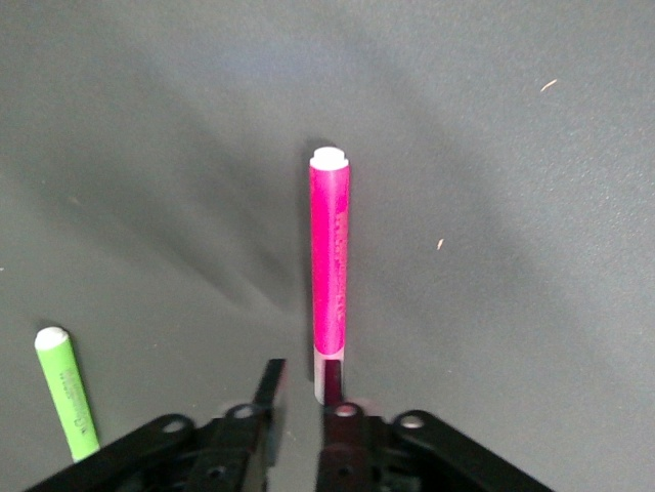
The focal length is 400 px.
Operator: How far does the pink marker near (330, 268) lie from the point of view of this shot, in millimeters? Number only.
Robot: 169
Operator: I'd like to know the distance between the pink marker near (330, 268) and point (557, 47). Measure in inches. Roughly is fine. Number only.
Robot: 5
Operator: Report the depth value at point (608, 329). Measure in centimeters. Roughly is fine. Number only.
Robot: 18
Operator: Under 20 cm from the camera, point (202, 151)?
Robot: yes
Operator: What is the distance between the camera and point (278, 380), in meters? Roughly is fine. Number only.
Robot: 0.14
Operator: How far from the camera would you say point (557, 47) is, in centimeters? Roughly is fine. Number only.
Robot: 14
